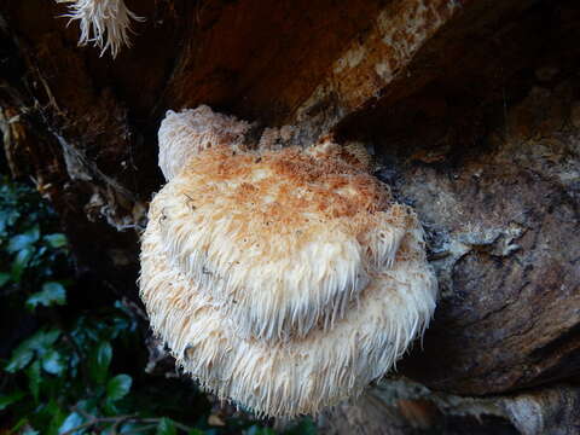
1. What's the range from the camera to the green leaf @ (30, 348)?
Approximately 44.0 centimeters
